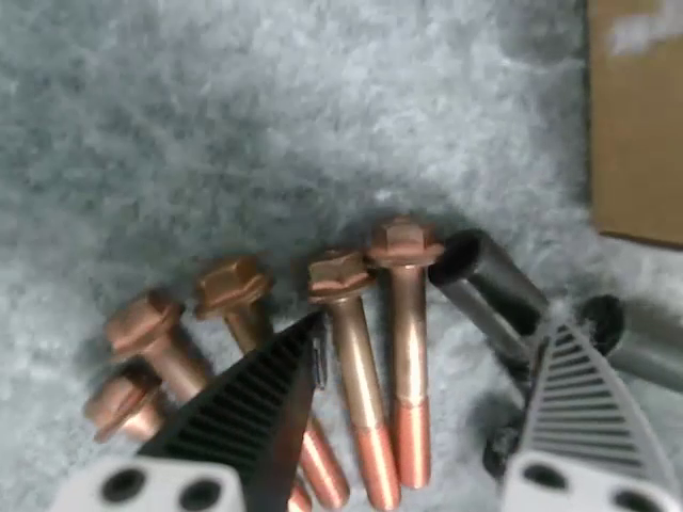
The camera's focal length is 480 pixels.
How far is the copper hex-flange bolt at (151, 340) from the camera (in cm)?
11.9
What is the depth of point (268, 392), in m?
0.101
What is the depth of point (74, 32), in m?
0.105
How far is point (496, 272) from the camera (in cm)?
11.3
